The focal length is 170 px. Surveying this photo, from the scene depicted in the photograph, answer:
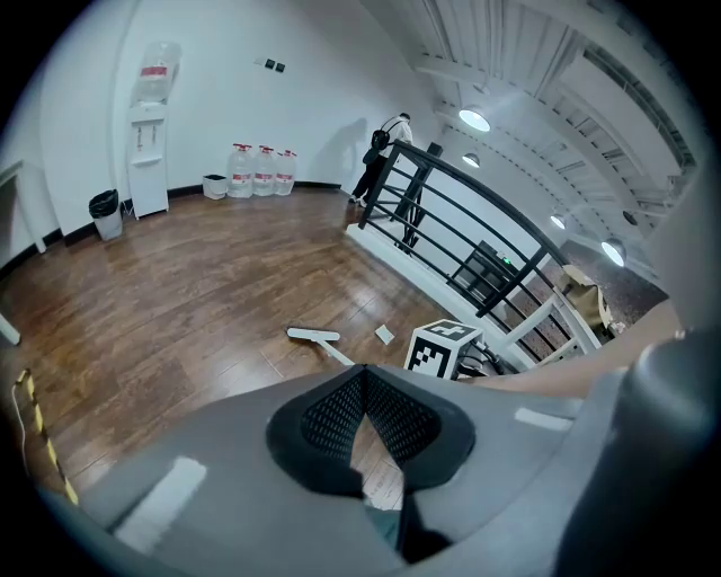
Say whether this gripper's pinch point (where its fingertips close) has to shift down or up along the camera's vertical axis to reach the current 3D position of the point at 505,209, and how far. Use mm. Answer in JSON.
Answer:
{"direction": "up", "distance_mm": 587}

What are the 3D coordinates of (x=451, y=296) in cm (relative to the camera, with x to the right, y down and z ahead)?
(79.5, 12.1, 139.5)

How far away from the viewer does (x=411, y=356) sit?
0.194 m

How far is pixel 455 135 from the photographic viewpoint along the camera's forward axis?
3808mm

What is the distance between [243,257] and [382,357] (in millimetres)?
1003

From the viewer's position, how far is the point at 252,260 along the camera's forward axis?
93.8 cm

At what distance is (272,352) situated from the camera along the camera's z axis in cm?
63.9

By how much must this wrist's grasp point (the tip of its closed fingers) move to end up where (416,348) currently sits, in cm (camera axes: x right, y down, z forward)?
(5.8, 2.6, 8.1)

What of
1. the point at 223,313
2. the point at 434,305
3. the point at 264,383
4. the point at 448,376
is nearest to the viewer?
the point at 448,376

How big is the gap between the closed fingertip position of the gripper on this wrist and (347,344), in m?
0.753

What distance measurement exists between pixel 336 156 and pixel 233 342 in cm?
283.6

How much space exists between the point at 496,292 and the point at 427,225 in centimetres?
380.0

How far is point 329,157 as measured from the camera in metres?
2.228

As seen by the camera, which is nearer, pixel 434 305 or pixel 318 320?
pixel 318 320

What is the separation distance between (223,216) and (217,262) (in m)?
0.584

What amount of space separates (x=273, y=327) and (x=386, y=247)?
1.188m

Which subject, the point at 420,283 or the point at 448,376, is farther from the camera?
the point at 420,283

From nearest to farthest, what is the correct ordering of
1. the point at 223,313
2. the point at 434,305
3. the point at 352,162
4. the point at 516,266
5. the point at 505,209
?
the point at 223,313 → the point at 505,209 → the point at 434,305 → the point at 352,162 → the point at 516,266

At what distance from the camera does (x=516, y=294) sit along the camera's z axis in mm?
4253

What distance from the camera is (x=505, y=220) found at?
3767mm

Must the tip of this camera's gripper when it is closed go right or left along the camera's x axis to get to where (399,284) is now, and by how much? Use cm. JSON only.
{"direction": "right", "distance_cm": 31.1}

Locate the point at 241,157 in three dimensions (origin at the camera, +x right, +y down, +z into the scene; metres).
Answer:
(-1.129, -1.195, 1.187)

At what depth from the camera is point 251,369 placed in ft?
1.817

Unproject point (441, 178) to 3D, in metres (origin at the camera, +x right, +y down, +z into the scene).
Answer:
(2.338, -3.064, 4.242)

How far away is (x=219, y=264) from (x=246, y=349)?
559 mm

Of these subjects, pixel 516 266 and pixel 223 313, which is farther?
pixel 516 266

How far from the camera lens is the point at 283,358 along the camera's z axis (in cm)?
63.9
